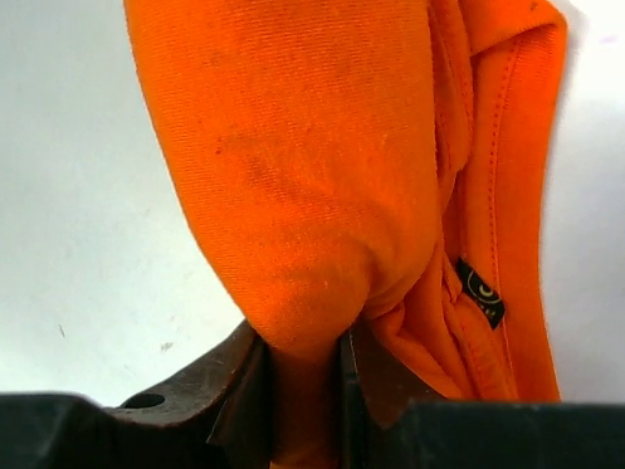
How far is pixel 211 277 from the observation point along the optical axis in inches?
7.31

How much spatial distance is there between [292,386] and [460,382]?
68 millimetres

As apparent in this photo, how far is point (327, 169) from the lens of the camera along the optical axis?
0.315ft

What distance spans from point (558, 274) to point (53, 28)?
190 mm

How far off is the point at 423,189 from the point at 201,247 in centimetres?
4.9

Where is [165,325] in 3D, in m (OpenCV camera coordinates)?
(-0.060, 0.037, 0.201)

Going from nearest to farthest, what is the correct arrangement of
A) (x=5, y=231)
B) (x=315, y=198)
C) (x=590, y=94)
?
(x=315, y=198), (x=590, y=94), (x=5, y=231)

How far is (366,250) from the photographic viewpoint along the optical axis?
10.5 centimetres

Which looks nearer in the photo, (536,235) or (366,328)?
(366,328)

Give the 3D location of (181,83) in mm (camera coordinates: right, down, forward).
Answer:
(-24, -27, 90)

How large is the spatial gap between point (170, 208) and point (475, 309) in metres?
0.113

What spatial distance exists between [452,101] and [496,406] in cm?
11.4

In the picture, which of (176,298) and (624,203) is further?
(176,298)

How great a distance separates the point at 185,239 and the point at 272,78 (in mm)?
109

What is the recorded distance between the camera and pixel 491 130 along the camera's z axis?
140mm

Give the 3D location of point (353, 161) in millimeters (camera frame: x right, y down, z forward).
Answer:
(8, -14, 98)

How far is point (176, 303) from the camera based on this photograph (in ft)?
0.642

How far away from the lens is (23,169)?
206 millimetres

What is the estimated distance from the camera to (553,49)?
0.406 feet

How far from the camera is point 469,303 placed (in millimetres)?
146

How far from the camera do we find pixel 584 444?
0.102 feet

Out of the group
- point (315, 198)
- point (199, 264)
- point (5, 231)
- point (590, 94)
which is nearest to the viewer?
point (315, 198)

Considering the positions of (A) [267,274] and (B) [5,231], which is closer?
(A) [267,274]
